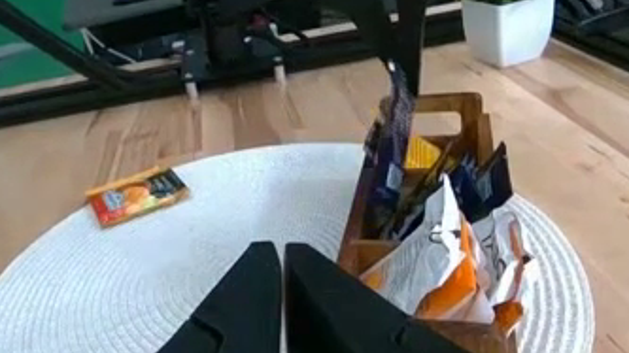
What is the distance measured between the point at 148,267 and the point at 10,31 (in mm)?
454

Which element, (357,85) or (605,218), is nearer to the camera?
(605,218)

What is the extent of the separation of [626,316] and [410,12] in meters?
0.191

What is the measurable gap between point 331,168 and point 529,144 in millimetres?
156

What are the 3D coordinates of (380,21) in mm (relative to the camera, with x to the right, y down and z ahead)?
(36, -87, 351)

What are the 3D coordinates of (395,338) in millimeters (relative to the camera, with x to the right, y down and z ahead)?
(9, 19, 72)

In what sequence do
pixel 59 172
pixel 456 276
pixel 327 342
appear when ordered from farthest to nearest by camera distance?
pixel 59 172 → pixel 456 276 → pixel 327 342

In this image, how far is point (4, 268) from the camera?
1.396 ft

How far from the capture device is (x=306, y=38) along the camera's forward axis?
792mm

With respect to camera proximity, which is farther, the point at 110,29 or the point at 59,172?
the point at 110,29

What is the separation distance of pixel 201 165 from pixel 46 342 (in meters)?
0.233

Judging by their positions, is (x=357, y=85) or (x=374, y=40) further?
(x=357, y=85)

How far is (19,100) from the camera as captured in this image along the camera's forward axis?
0.738 m

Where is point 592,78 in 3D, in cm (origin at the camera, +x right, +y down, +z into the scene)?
(25.6, -9.3, 61.0)

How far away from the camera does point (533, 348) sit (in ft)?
1.024

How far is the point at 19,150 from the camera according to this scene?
2.107 feet

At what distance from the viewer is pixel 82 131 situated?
2.209 ft

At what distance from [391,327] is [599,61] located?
0.646 m

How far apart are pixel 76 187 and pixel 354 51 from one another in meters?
0.383

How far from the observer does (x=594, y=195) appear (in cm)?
43.0

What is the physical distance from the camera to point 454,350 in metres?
0.071

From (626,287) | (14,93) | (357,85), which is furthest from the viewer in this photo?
(14,93)

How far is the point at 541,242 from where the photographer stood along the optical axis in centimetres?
38.7
